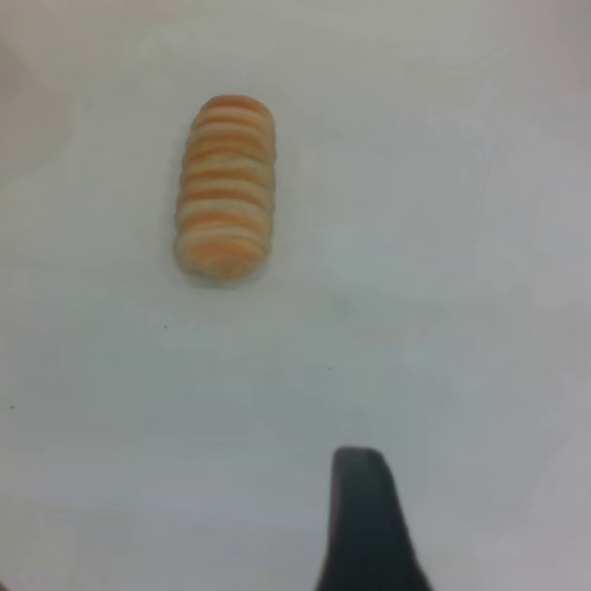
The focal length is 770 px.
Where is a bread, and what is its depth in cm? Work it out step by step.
Position in the image: (226, 187)
Endpoints: (219, 281), (234, 95)
Size in pixels = sqrt((234 - 219)^2 + (281 - 95)^2) = 187 px
True size ≈ 13.4 cm
Depth = focal length * true size / size in pixels = 770 * 13.4 / 187 = 55.2 cm
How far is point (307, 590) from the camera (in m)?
0.410
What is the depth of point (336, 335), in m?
0.494
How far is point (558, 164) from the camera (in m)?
0.573
